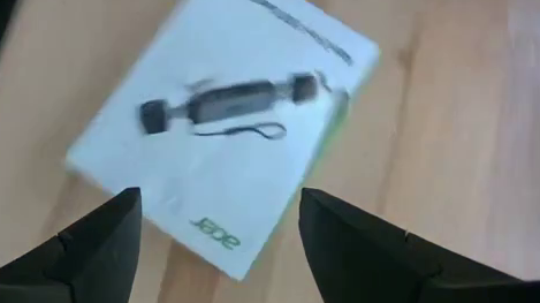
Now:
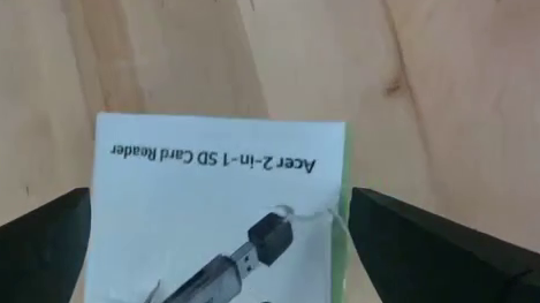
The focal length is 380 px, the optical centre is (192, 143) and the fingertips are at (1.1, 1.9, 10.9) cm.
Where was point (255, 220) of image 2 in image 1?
[298, 71]
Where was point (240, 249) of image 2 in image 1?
[281, 84]
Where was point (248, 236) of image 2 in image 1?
[292, 80]
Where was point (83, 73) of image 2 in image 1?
out of view
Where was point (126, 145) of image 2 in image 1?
out of view
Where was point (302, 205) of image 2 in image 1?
[333, 81]
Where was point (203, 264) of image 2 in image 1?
[248, 77]
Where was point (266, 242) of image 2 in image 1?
[301, 89]
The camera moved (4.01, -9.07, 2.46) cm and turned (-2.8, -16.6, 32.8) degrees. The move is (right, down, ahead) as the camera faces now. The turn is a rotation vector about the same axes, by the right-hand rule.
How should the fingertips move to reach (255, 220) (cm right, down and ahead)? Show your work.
In image 1: (298, 71)
Lens distortion: small
Corrected for the turn = (298, 71) rotated by (2.8, 16.6, -32.8) degrees = (354, -42)
Parallax in y = -42 - 220 = -262 px
Pixels from centre = -42 - 143 = -185 px
Depth = (focal length * move down - pixels from centre * move ahead) / parallax = (380 * (-9.07) - (-185) * 2.46) / (-262) = (-3446.6 - (-455.1)) / (-262) = -2991.5 / (-262) = 11.4 cm
Right of the camera = (x - centre x) * depth / focal length = (255 - 192) * 11.4 / 380 = 1.9 cm
Down from the camera = (y - centre y) * depth / focal length = (220 - 143) * 11.4 / 380 = 2.3 cm
From the fingertips = (right, down, depth) - fingertips = (1.9, 2.3, 11.4) - (1.1, 1.9, 10.9) = (0.8, 0.4, 0.5) cm
If I closed now, would that point be between the fingertips? yes
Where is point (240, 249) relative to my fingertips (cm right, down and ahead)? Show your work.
In image 1: (281, 84)
Lens distortion: small
Corrected for the turn = (281, 84) rotated by (2.8, 16.6, -32.8) degrees = (345, -18)
Parallax in y = -18 - 249 = -267 px
Pixels from centre = -18 - 143 = -161 px
Depth = (focal length * move down - pixels from centre * move ahead) / parallax = (380 * (-9.07) - (-161) * 2.46) / (-267) = (-3446.6 - (-396.06)) / (-267) = -3050.54 / (-267) = 11.4 cm
Right of the camera = (x - centre x) * depth / focal length = (240 - 192) * 11.4 / 380 = 1.4 cm
Down from the camera = (y - centre y) * depth / focal length = (249 - 143) * 11.4 / 380 = 3.2 cm
From the fingertips = (right, down, depth) - fingertips = (1.4, 3.2, 11.4) - (1.1, 1.9, 10.9) = (0.3, 1.3, 0.5) cm
If I closed now, would that point be between the fingertips? maybe
